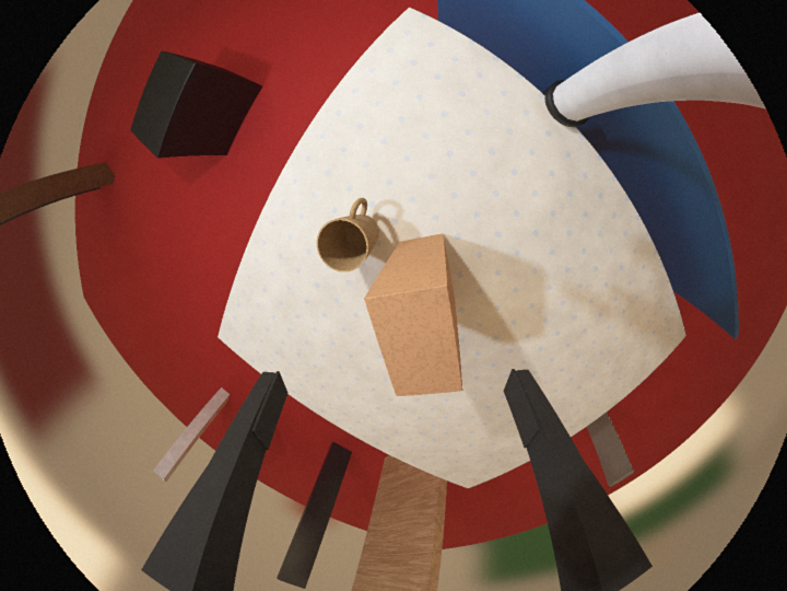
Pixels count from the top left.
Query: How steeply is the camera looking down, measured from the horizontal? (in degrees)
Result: 64 degrees
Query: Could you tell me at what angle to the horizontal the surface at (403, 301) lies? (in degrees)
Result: 0 degrees
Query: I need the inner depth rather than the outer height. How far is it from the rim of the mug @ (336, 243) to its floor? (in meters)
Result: 0.106 m
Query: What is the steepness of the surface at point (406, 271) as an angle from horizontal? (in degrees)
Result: 90 degrees
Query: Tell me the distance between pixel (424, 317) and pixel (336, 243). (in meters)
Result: 0.261 m
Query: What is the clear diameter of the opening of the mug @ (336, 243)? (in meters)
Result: 0.078 m
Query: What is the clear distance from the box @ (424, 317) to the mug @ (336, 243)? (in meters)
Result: 0.033 m
